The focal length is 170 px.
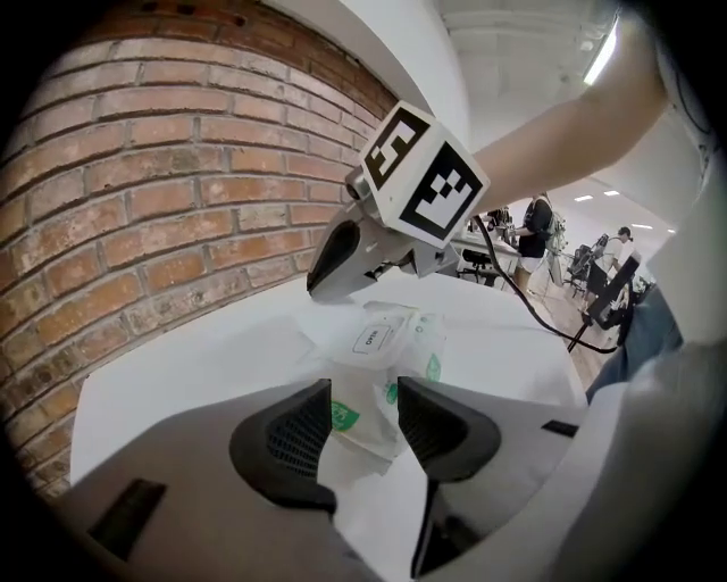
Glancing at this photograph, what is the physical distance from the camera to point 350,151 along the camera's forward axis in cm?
44.4

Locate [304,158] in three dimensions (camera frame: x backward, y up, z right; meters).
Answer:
(-0.340, 0.320, -0.142)

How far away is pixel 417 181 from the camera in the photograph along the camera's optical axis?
0.245 feet

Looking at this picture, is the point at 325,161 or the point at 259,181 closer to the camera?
the point at 259,181

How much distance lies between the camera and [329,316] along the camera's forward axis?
28.6 cm

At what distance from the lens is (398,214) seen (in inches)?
3.44

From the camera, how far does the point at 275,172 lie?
0.975ft

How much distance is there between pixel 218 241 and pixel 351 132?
0.494 m

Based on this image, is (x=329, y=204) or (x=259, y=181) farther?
(x=329, y=204)

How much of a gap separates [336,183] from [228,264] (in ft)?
1.185

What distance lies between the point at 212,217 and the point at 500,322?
0.563 m

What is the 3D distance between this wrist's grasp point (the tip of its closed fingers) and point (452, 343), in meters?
0.172

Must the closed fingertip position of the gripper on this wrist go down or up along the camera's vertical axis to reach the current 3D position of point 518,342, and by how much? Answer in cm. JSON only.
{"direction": "down", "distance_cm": 3.2}

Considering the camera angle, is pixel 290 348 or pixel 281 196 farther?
pixel 281 196

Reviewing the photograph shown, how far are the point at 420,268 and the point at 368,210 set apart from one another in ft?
0.220

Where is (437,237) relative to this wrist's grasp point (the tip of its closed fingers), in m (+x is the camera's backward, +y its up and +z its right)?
(0.006, 0.089, 0.040)

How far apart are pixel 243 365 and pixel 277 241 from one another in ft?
0.910

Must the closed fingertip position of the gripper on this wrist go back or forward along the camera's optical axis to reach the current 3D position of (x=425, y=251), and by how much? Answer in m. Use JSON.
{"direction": "forward", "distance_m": 0.023}

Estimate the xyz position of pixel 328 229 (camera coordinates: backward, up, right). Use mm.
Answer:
(-190, 72, -41)

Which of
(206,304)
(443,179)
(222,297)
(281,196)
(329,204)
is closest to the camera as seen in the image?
(443,179)

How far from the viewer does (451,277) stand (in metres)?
0.471

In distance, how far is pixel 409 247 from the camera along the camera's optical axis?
0.124m

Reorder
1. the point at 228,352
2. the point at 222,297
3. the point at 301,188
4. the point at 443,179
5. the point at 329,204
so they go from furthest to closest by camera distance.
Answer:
the point at 329,204, the point at 301,188, the point at 222,297, the point at 228,352, the point at 443,179

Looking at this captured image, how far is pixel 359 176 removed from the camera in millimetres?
125

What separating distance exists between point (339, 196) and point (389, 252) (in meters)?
0.436

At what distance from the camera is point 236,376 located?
0.162 m

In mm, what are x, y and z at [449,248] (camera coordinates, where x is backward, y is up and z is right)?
(-139, 38, 75)
